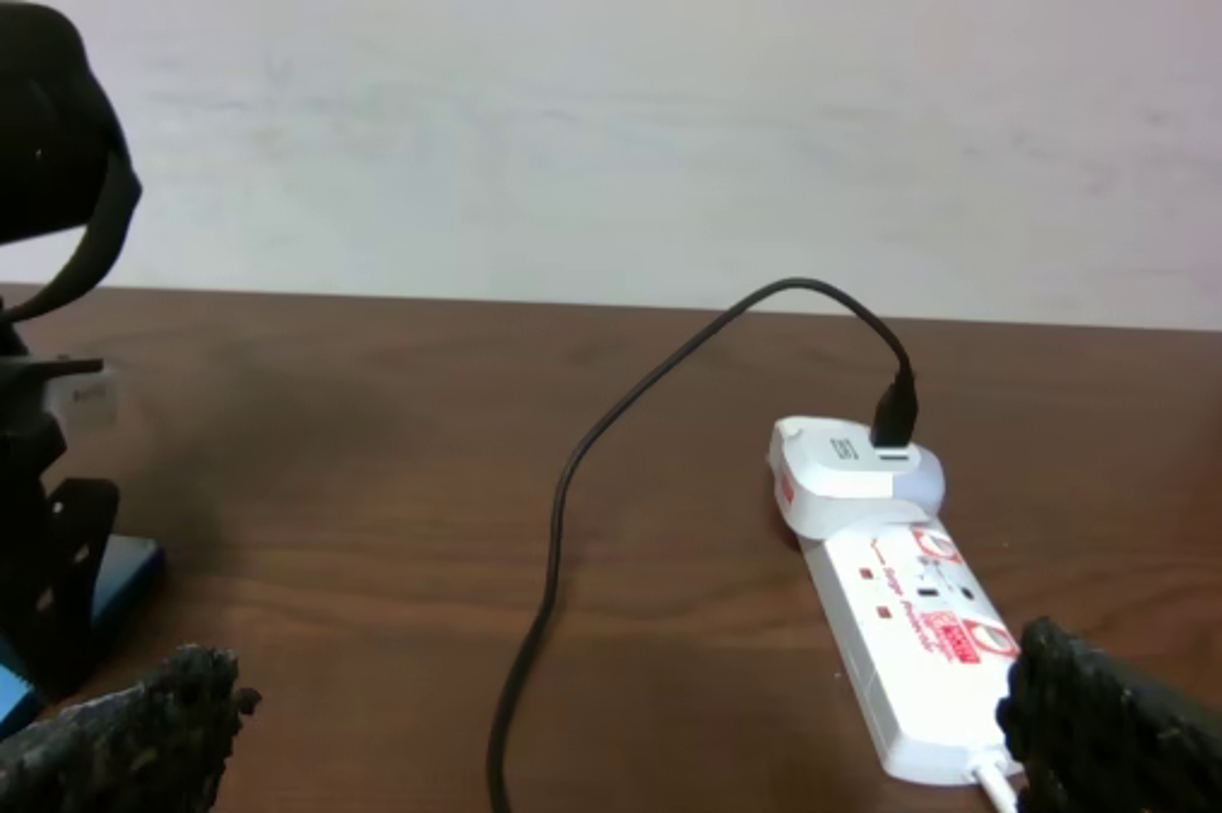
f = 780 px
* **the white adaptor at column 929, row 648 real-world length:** 16.1 cm.
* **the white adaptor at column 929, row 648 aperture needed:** 6.4 cm.
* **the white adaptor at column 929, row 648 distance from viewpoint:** 29.1 cm.
